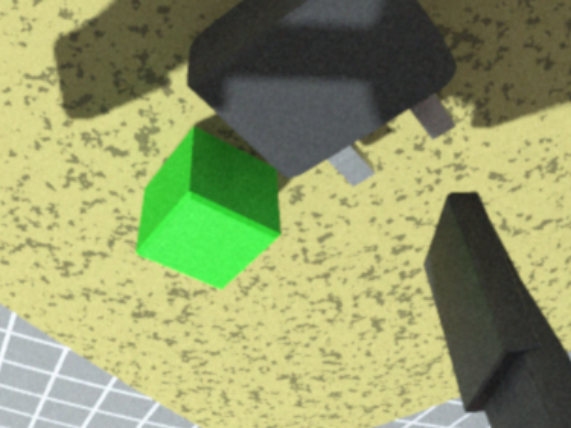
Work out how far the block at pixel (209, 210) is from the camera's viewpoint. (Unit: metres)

approx. 0.138 m

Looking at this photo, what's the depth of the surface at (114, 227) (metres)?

approx. 0.175 m

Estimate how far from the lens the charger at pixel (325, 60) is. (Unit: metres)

approx. 0.117 m

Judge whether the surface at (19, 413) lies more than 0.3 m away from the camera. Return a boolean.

false

